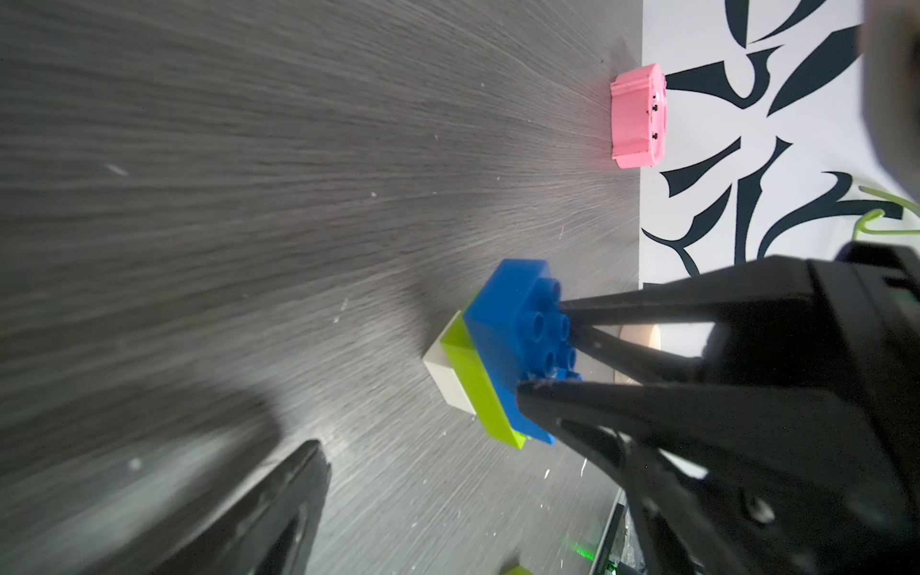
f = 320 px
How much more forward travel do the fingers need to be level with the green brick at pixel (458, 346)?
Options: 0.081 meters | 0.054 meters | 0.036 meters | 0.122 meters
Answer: 0.036 meters
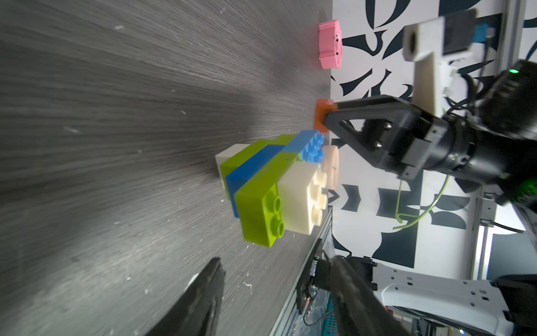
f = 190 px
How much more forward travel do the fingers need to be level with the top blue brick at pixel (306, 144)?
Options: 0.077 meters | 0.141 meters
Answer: 0.077 meters
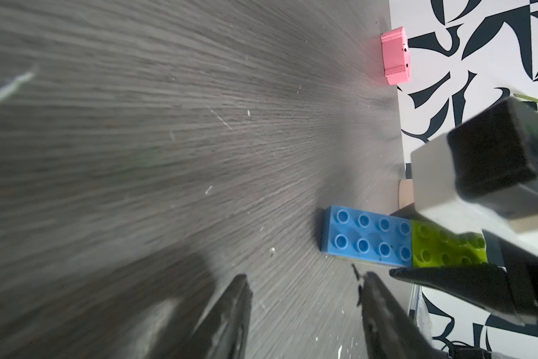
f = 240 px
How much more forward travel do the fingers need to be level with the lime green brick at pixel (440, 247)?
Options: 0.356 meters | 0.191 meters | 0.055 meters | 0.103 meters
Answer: 0.055 meters
